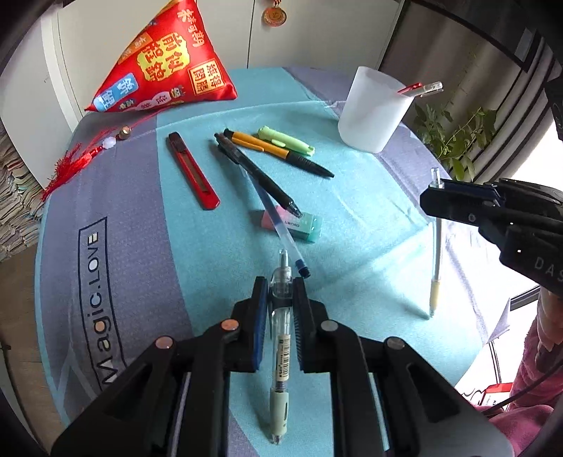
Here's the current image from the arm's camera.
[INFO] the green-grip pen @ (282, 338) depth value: 4.3 inches
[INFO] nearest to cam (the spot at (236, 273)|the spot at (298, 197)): the spot at (236, 273)
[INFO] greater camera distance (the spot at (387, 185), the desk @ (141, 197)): the spot at (387, 185)
